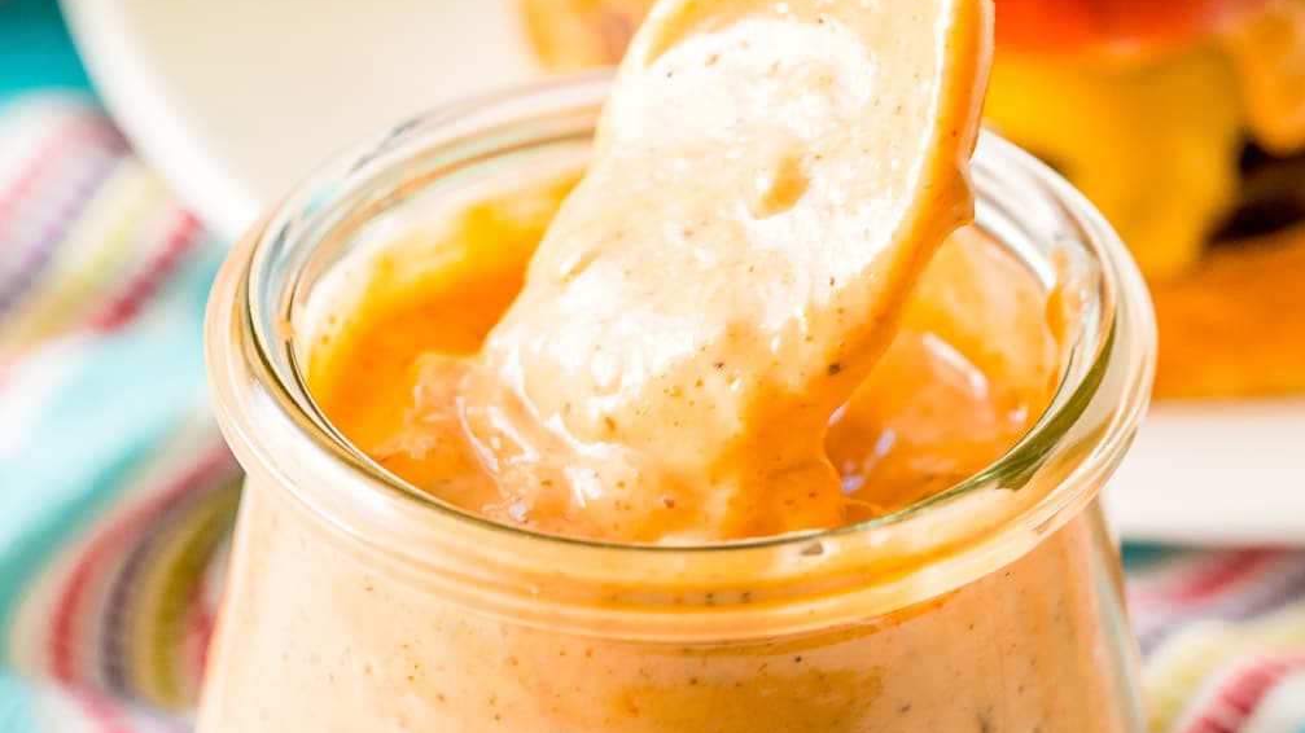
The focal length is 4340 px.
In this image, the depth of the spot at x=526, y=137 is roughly 33.6 cm.
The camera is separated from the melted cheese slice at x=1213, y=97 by 43.7 cm.
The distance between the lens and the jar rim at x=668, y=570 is 29.1 cm.
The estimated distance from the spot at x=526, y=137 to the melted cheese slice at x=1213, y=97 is 12.0 cm.
